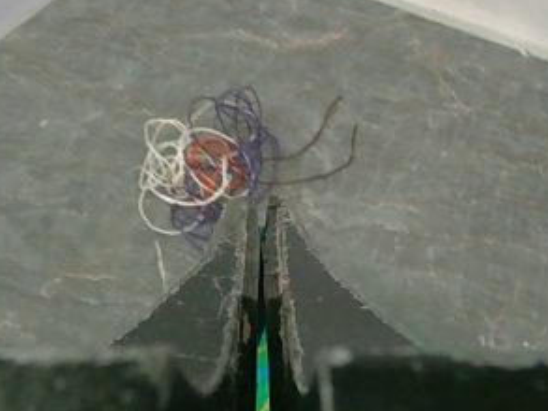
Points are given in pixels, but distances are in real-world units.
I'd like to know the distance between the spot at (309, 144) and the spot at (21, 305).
28.6 centimeters

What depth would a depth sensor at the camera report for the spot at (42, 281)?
62.4 centimeters

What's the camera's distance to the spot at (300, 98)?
71.5 centimeters

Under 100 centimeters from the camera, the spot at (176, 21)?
yes

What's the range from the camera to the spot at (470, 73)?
70.8 centimeters

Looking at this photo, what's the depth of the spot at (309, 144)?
67.9 centimeters

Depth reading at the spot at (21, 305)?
61.1 centimeters

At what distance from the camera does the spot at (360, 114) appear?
69.2 centimeters

